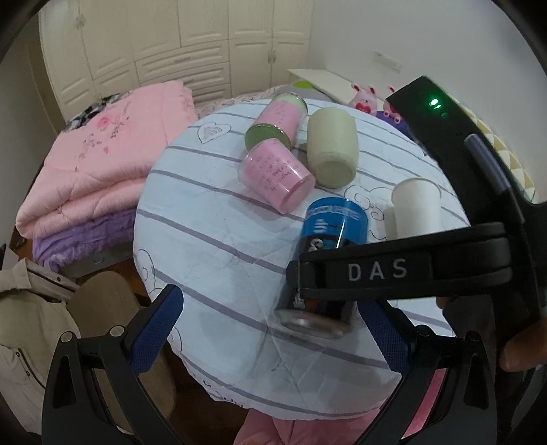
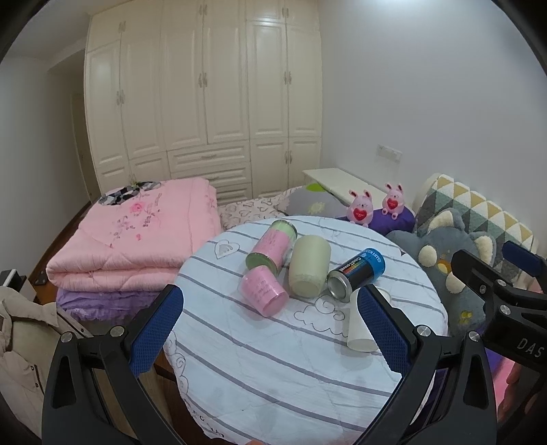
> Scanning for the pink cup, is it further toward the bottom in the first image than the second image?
No.
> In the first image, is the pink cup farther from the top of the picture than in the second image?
No.
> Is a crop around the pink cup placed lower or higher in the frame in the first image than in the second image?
Higher.
